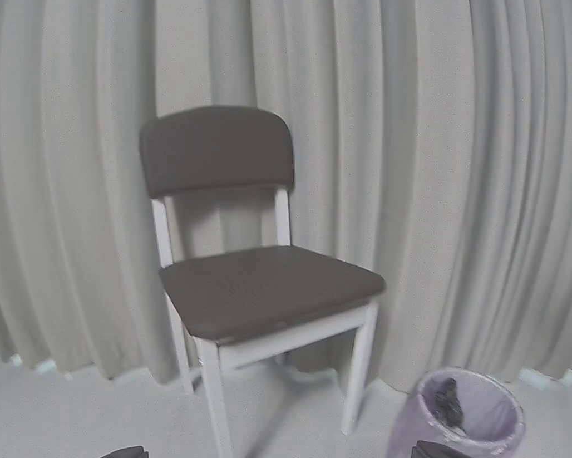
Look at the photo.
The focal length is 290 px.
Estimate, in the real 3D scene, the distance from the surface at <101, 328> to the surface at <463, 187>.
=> Estimated: 1084 millimeters.
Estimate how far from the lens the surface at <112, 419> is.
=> Depth: 635 millimeters.
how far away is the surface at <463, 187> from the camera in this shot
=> About 636 millimeters.
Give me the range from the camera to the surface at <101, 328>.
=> The camera is 771 millimeters from the surface at <101, 328>.
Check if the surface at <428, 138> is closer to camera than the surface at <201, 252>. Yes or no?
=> yes
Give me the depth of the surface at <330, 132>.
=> It's 715 millimeters away.
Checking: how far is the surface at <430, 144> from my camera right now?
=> I'd estimate 677 millimeters.
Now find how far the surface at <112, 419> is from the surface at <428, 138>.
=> Approximately 1151 millimeters.
